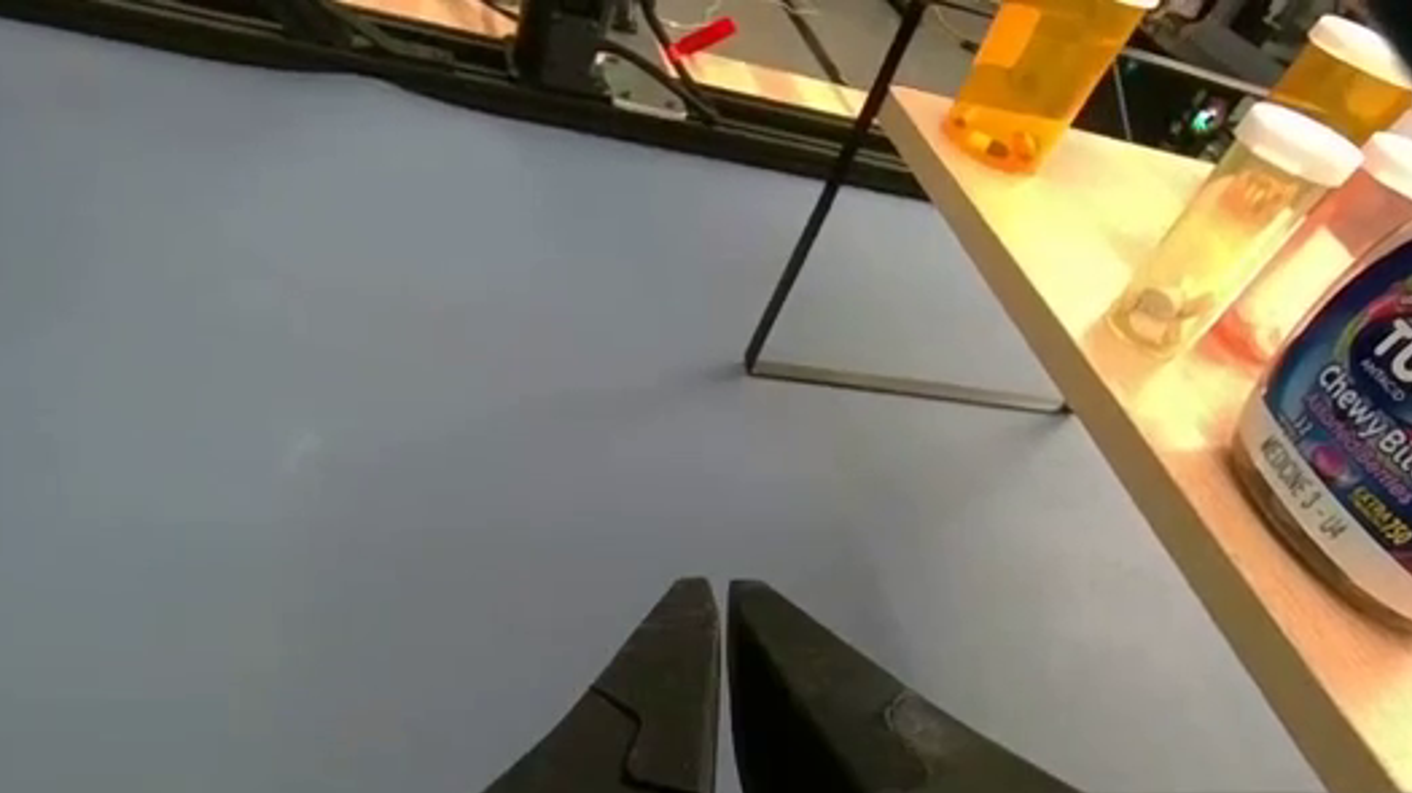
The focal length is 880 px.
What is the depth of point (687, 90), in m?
0.567
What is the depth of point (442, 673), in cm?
27.8
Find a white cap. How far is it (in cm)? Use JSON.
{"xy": [1295, 143], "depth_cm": 20.0}
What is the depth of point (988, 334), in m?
0.524
